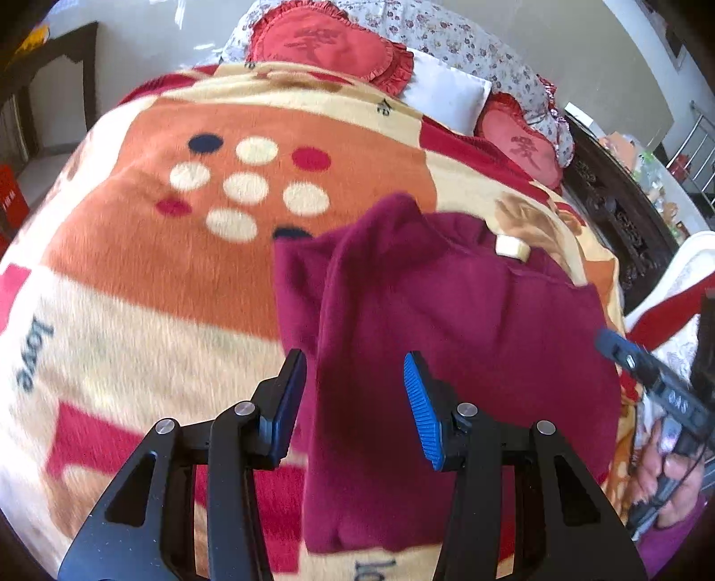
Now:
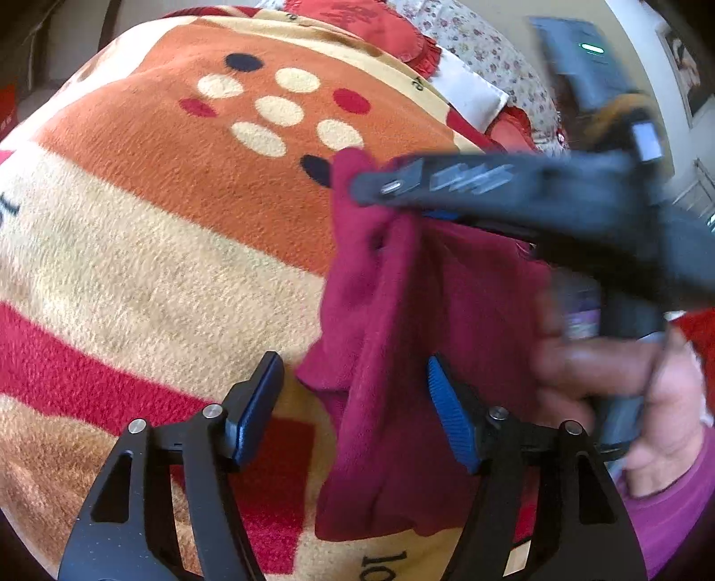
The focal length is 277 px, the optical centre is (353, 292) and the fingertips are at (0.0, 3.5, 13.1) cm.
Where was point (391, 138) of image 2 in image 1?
[356, 187]
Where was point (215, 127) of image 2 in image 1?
[191, 225]
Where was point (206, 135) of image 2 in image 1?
[185, 236]
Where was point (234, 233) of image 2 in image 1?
[223, 325]
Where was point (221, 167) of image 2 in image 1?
[203, 266]
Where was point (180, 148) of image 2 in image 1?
[166, 255]
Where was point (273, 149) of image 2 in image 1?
[245, 232]
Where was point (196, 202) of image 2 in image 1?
[189, 304]
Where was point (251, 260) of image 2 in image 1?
[241, 346]
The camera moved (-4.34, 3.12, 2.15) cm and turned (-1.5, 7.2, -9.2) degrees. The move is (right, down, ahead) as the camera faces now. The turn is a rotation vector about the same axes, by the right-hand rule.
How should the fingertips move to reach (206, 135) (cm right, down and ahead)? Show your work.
In image 1: (185, 236)
Lens distortion: too large to triangulate
Depth by eye: about 13.4 cm
Right of the camera: about -9.1 cm
Down from the camera: about -9.8 cm
From the fingertips = (right, down, depth) - fingertips = (-9.1, -9.8, 13.4) - (0.0, 3.5, 13.1) = (-9.1, -13.3, 0.3) cm
Between the fingers? no
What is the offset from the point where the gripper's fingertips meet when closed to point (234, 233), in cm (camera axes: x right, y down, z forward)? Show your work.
In image 1: (223, 325)
Lens distortion: too large to triangulate
Depth by eye: about 12.8 cm
Right of the camera: about -6.0 cm
Down from the camera: about -3.0 cm
From the fingertips = (right, down, depth) - fingertips = (-6.0, -3.0, 12.8) - (0.0, 3.5, 13.1) = (-6.0, -6.5, -0.3) cm
Between the fingers? no
